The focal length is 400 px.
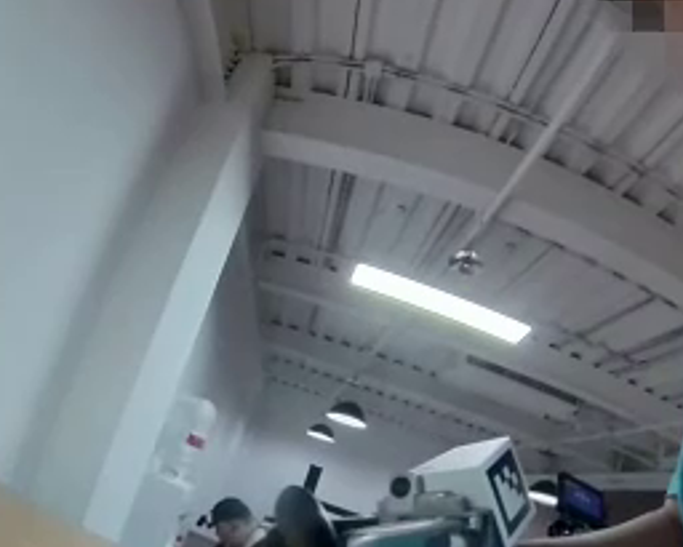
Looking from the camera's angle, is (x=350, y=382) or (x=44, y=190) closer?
(x=44, y=190)

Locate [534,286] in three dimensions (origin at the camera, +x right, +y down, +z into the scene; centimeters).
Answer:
(142.7, 4.5, 316.4)

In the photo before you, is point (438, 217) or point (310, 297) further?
point (310, 297)

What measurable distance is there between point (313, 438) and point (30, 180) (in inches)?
159.55

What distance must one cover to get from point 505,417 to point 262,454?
110.64 inches

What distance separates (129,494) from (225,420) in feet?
8.08

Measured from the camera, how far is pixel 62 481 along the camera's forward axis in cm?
100.0

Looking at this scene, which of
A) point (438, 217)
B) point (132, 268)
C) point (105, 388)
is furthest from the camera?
point (438, 217)

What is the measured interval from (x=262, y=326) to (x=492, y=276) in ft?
7.75

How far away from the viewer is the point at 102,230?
1.24 m

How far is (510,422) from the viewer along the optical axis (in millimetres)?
4611

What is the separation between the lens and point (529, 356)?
3908mm

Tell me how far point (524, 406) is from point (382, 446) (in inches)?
66.42

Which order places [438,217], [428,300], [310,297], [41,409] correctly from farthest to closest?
[310,297] → [438,217] → [428,300] → [41,409]

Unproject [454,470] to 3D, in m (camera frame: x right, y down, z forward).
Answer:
(0.089, 0.134, 0.279)

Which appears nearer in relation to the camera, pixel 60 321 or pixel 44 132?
pixel 44 132

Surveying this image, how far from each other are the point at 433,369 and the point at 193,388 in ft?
8.74

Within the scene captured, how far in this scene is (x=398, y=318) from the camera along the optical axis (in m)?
3.79

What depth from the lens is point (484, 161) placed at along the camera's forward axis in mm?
2106

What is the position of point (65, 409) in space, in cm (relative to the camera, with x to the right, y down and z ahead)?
(-94.6, 44.0, 112.1)

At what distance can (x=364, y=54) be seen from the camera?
6.514ft

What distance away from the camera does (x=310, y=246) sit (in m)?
3.52

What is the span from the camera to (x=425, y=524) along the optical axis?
0.23 m
